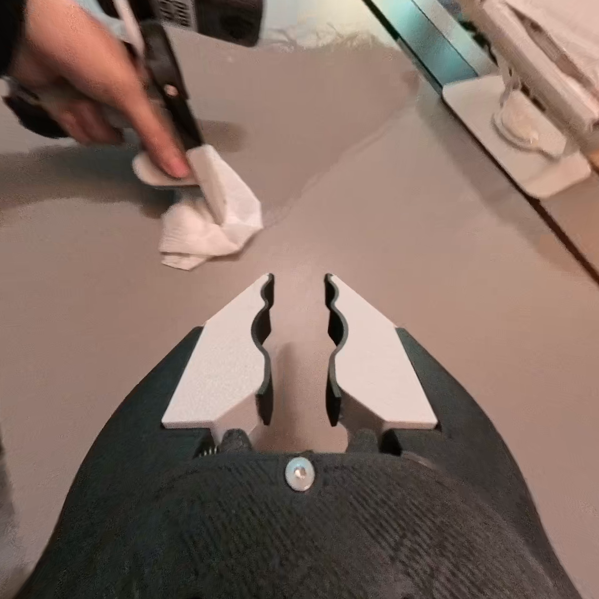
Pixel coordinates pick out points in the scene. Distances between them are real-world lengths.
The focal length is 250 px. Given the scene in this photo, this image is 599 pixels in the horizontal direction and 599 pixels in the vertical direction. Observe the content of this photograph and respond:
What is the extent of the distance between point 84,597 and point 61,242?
26.2cm

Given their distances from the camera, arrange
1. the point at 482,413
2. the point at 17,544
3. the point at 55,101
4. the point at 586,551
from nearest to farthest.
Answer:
the point at 482,413 < the point at 17,544 < the point at 55,101 < the point at 586,551

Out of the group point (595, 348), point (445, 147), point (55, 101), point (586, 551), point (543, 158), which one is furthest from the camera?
point (543, 158)

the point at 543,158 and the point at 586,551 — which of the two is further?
the point at 543,158

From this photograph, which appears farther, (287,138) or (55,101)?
(287,138)

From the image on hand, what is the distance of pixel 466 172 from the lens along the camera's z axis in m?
0.34

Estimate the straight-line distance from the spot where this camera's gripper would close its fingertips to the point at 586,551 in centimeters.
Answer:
32.9

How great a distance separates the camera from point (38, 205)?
22.1cm

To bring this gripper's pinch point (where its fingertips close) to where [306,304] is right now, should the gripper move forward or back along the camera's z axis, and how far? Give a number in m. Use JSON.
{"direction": "forward", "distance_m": 0.083}

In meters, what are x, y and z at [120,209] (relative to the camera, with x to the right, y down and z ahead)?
(-0.166, -0.084, 0.233)

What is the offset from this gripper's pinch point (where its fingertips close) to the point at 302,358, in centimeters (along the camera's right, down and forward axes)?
(0.3, 6.6, 6.6)

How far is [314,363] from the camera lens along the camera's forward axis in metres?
0.22

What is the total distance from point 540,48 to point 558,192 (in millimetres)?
191

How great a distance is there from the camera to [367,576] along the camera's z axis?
1.50 inches

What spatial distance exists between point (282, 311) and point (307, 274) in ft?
0.15

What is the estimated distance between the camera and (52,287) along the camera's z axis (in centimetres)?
20.1

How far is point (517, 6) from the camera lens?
26.5 centimetres

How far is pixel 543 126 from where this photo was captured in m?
0.40

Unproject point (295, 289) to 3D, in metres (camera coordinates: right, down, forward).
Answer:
(-0.004, -0.010, 0.239)

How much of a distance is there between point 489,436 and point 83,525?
0.09 m

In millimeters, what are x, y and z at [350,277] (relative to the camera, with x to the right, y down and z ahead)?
(51, -23, 254)

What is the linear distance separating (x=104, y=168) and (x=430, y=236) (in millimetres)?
348

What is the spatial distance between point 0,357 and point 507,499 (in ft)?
0.94

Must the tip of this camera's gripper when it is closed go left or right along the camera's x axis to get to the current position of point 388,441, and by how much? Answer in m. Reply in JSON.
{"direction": "right", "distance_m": 0.022}

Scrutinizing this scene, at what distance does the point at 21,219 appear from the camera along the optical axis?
0.702 ft

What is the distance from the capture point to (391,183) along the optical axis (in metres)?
0.31

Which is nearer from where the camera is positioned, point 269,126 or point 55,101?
point 55,101
